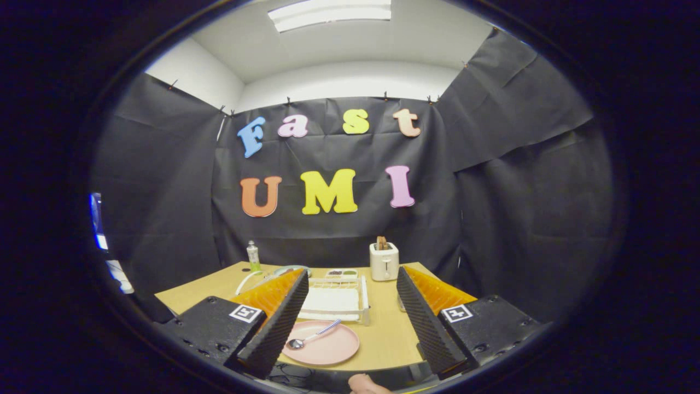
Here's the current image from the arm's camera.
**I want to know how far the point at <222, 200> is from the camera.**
1.003 m

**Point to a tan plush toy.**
I can't find the tan plush toy in this picture.

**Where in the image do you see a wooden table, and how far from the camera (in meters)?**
<385, 328>, 0.349 m

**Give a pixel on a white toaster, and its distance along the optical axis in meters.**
<384, 261>, 0.733 m

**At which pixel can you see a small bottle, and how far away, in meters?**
<252, 256>, 0.750 m

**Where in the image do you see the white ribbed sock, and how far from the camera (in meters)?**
I don't see any white ribbed sock in this image.

